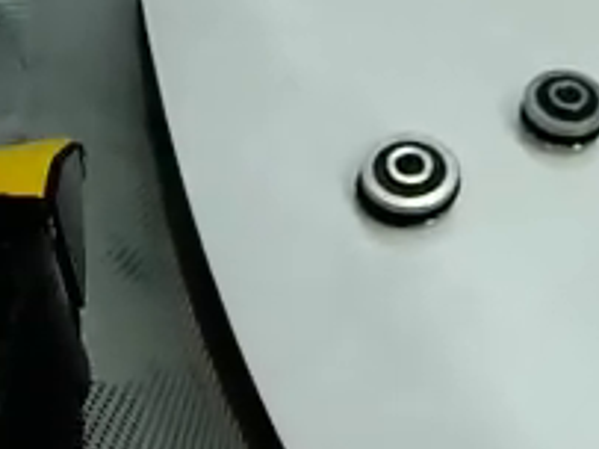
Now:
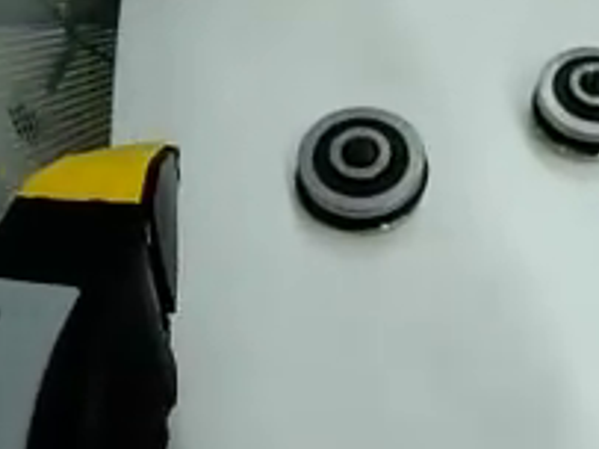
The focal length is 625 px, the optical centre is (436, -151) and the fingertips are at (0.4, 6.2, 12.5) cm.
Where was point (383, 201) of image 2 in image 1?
[429, 200]
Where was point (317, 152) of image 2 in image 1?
[375, 166]
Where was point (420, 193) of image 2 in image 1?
[456, 192]
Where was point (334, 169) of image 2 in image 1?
[392, 178]
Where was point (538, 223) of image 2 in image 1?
[542, 201]
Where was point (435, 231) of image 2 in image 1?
[468, 218]
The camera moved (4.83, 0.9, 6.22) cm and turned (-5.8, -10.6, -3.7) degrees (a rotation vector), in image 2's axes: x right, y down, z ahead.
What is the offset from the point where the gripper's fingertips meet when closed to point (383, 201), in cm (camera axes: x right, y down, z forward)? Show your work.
Match in image 1: (429, 200)
Lens distortion: significant, but it mostly cancels in the depth
Without the rotation = (429, 200) rotated by (5.8, 10.6, 3.7) degrees = (523, 127)
Shift in x = 523 - 383 = 140 px
Pixels from centre = 523 - 436 = 87 px
Depth = (focal length × move right - pixels from centre × move ahead) / shift = (625 × 4.83 - 87 × 6.22) / 140 = (3018.75 - 541.14) / 140 = 2477.61 / 140 = 17.7 cm
Right of the camera ≈ -1.7 cm
Down from the camera ≈ 11.2 cm
From the fingertips = (right, down, depth) - fingertips = (-1.7, 11.2, 17.7) - (0.4, 6.2, 12.5) = (-2.1, 5.0, 5.2) cm
Is that point where the fingertips would close? no
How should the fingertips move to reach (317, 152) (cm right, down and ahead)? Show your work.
Match in image 1: (375, 166)
Lens distortion: significant, but it mostly cancels in the depth
Without the rotation = (375, 166) rotated by (5.8, 10.6, 3.7) degrees = (474, 88)
Shift in x = 474 - 317 = 157 px
Pixels from centre = 474 - 436 = 38 px
Depth = (focal length × move right - pixels from centre × move ahead) / shift = (625 × 4.83 - 38 × 6.22) / 157 = (3018.75 - 236.36) / 157 = 2782.39 / 157 = 17.7 cm
Right of the camera ≈ -3.7 cm
Down from the camera ≈ 9.5 cm
From the fingertips = (right, down, depth) - fingertips = (-3.7, 9.5, 17.7) - (0.4, 6.2, 12.5) = (-4.1, 3.3, 5.2) cm
Is that point where the fingertips would close? no
